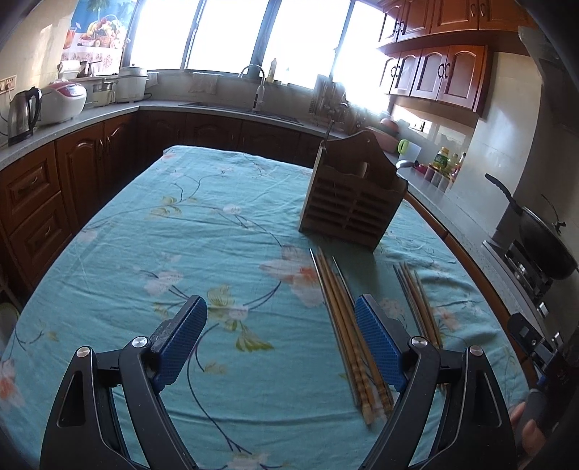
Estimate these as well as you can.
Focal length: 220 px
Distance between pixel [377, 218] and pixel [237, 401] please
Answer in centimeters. ~31.5 cm
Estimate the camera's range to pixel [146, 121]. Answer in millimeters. ~1093 mm
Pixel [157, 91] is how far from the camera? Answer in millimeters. ~1388 mm
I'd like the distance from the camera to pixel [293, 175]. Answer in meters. ~0.567 m
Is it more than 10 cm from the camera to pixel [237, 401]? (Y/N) Y
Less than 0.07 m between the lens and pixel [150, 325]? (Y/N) N
